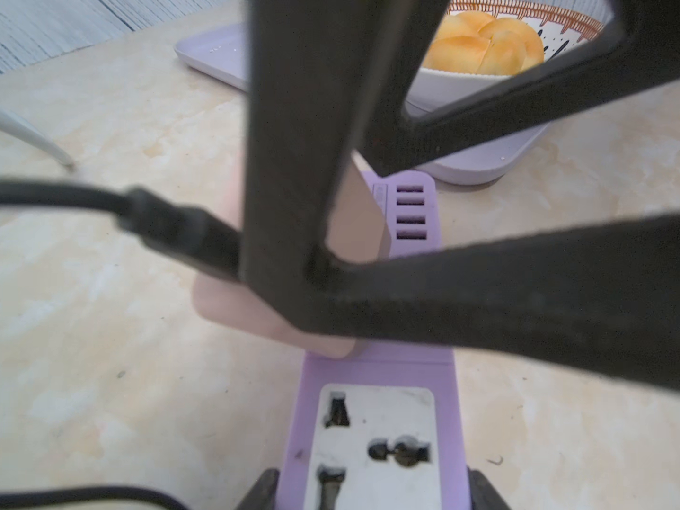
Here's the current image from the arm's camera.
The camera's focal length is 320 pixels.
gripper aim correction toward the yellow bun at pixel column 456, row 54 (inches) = 3 right, 5 up
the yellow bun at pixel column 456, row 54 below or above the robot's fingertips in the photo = above
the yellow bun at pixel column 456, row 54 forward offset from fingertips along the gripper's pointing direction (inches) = 9
